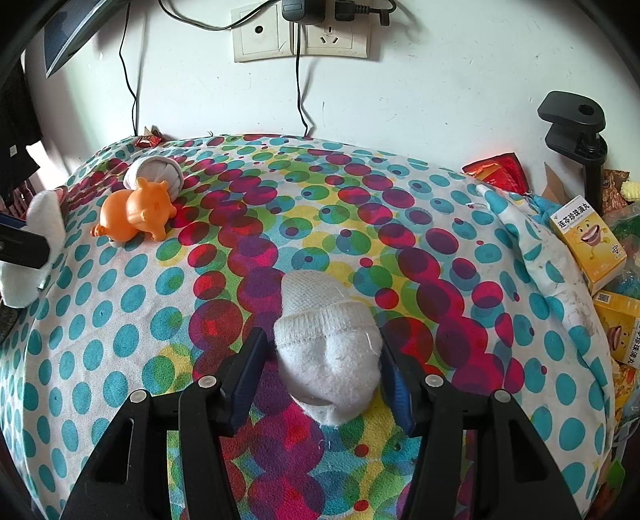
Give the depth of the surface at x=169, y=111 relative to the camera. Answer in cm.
29.9
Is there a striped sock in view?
No.
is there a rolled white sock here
Yes.
